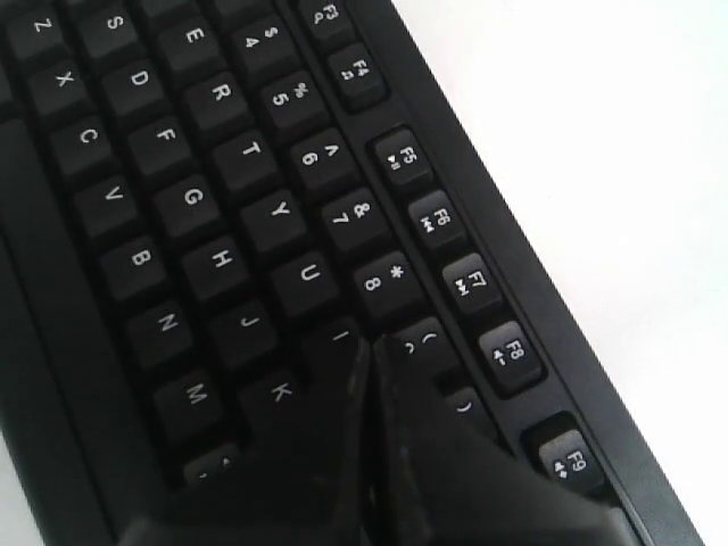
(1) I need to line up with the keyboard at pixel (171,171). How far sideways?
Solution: 5.3 centimetres to the left
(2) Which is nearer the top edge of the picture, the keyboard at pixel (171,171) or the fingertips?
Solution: the keyboard at pixel (171,171)
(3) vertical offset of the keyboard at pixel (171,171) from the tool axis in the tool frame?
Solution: 4.0 centimetres up
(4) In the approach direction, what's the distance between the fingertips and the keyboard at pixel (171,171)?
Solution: 5.1 centimetres
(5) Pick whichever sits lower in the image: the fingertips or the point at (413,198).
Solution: the fingertips
